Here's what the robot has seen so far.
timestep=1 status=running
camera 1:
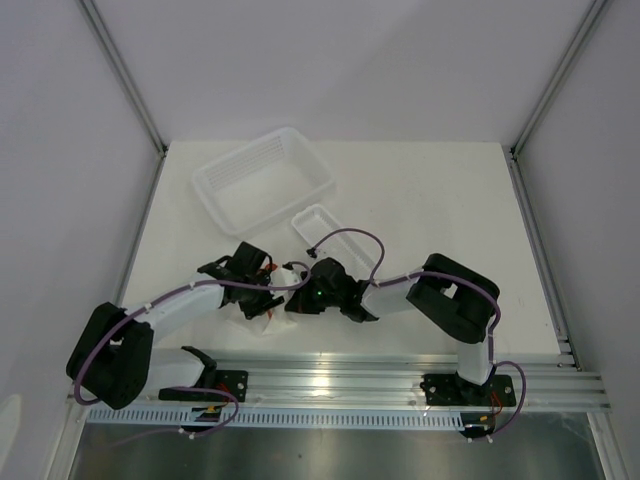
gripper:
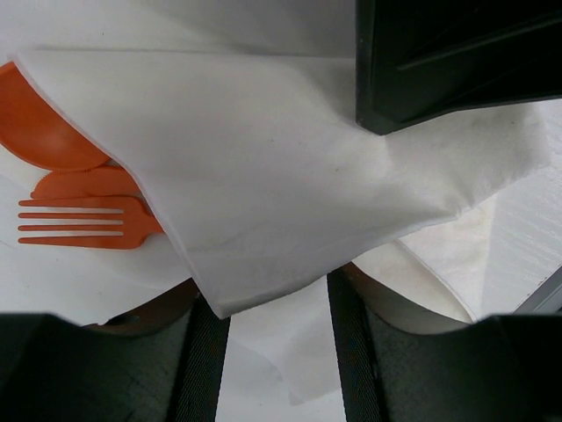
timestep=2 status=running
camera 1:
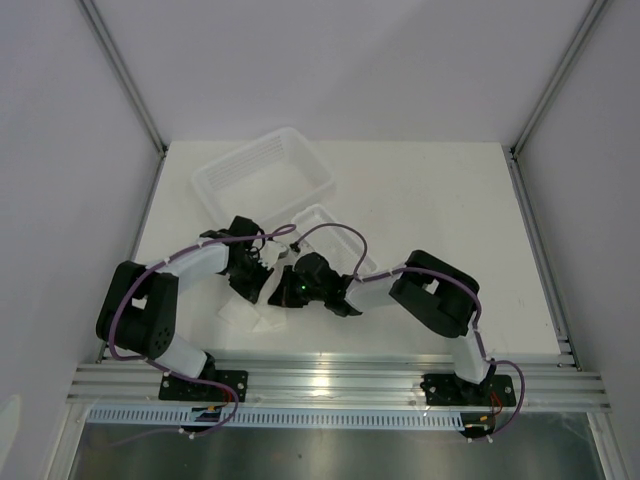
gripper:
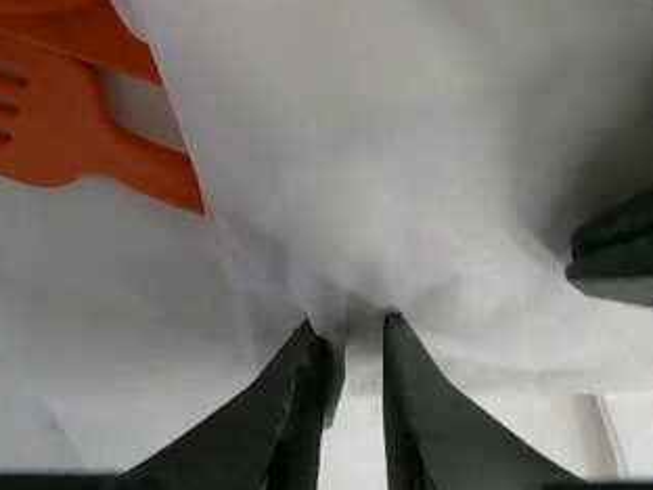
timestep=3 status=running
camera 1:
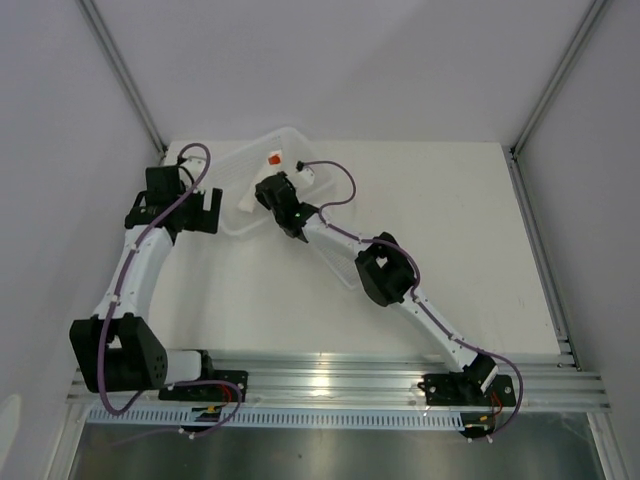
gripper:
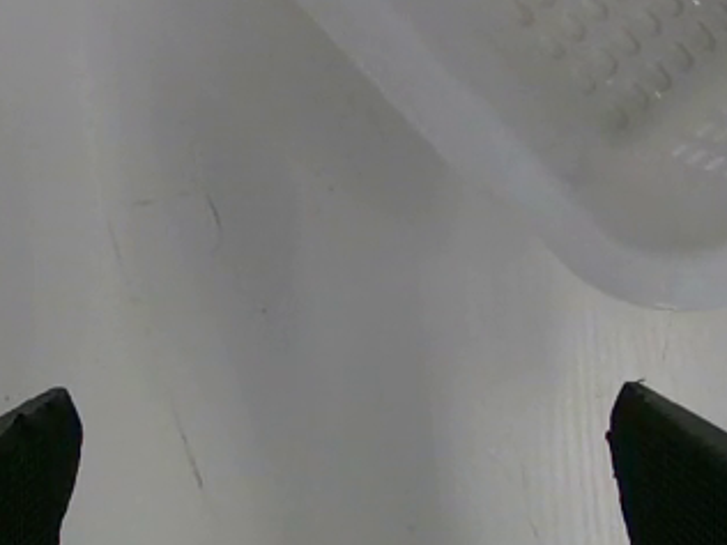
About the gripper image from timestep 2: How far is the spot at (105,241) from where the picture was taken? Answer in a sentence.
It's about 126 mm away.
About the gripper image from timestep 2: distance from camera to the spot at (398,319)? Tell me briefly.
140 mm.
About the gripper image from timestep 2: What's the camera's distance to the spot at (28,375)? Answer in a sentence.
I'd say 140 mm.
